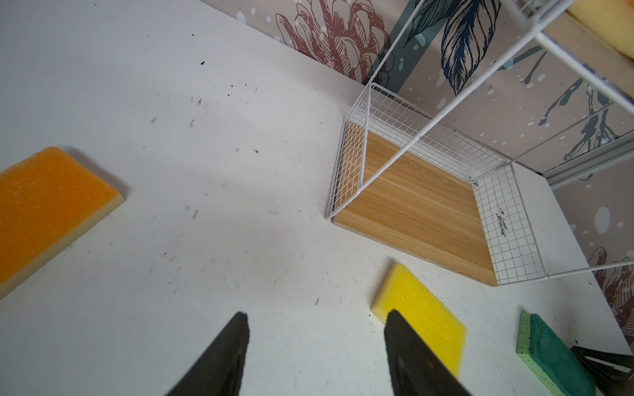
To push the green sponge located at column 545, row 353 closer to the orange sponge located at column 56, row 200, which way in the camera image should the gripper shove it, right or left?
left
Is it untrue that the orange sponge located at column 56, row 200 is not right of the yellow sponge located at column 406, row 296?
no
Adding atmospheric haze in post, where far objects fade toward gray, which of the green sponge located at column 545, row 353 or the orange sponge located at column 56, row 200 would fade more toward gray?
the green sponge
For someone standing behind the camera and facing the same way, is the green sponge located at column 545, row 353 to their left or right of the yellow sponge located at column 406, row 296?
right
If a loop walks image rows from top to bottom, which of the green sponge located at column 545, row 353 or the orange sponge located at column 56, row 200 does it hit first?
the orange sponge
